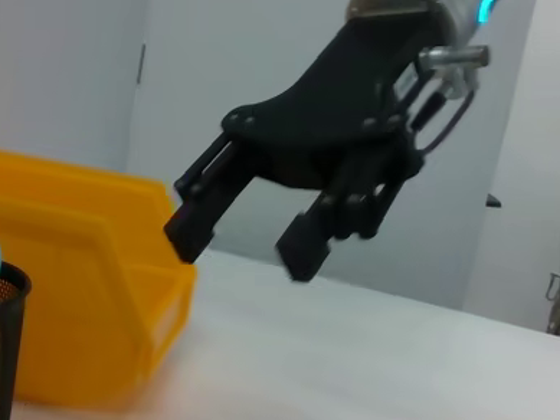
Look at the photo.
### Camera distance of the spot at (549, 122) in inches? Just the number.
100.8

### Give the depth of the spot at (350, 144) relative to the camera. I need it in inches. Just the number.
15.8

### Distance of the spot at (127, 314) from camera < 10 inches? True or false?
False.

### Depth ordering question: the spot at (523, 112) in front of the spot at (38, 180) relative to the camera? True or false?
False.

